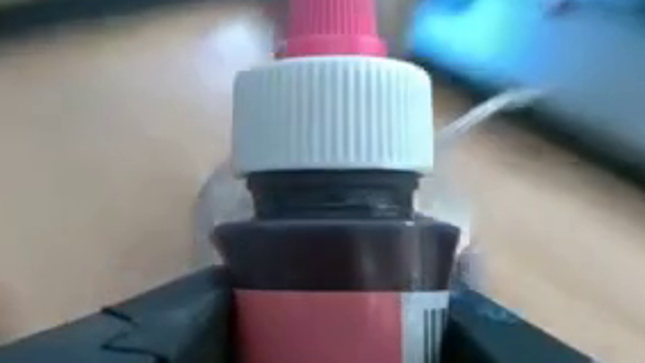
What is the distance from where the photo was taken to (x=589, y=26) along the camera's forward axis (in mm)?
2948

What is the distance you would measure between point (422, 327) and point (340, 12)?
39mm

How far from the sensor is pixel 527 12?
10.033 feet

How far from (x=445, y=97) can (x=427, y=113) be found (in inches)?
17.00

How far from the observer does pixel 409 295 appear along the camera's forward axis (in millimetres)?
84

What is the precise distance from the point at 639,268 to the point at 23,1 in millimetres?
511

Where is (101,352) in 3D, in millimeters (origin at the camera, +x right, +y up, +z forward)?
(-20, -15, 64)

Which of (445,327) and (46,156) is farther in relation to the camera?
(46,156)

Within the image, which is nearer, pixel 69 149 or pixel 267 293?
pixel 267 293

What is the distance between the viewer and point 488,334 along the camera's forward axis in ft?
0.28

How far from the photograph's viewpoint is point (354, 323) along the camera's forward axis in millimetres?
81

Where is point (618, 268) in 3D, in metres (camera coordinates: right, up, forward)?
(0.142, -0.042, 0.370)

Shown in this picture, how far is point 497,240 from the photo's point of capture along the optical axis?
0.39 m

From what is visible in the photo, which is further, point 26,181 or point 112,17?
point 112,17

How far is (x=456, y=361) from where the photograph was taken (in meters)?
0.09

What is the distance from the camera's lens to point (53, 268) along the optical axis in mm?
349

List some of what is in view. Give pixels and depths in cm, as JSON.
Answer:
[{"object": "food coloring bottle", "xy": [331, 195], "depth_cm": 8.7}]

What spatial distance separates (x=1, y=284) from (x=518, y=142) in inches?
12.22
